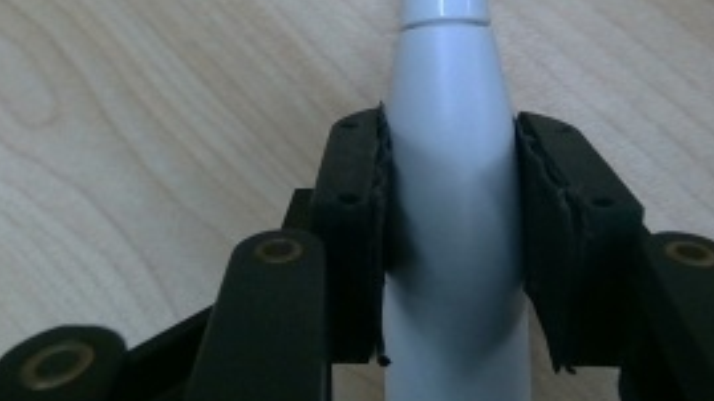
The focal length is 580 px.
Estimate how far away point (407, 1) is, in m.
0.09
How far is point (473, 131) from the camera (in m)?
0.09
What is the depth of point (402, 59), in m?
0.09
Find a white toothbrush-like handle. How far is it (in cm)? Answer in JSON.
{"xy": [452, 163], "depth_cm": 8.5}
